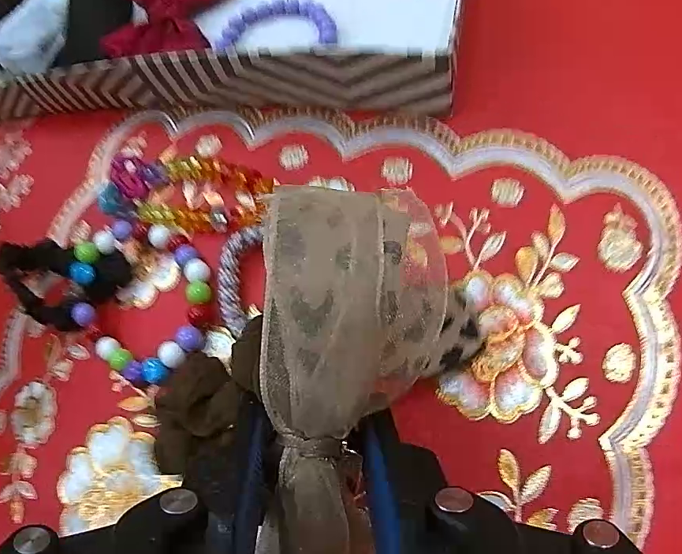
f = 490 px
Out of the spot at pixel 202,209 and the spot at pixel 173,355, closest to the camera is the spot at pixel 173,355.
Looking through the camera, the spot at pixel 100,2 is about 25.7 cm away.
The picture puts the spot at pixel 288,295 at a depth of 10.6 cm.
